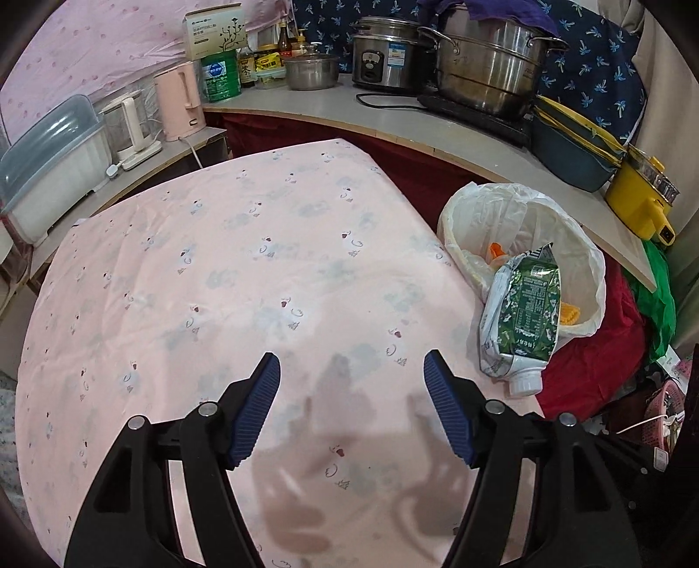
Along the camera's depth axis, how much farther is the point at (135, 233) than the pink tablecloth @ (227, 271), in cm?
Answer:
4.7
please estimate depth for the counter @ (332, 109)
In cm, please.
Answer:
52.0
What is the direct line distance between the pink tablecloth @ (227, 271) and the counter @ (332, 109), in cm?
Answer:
46.9
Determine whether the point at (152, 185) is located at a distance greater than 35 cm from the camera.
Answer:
Yes.
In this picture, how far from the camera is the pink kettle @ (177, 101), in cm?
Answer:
52.9
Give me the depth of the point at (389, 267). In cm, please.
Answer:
26.5
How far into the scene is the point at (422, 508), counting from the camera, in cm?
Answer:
13.1
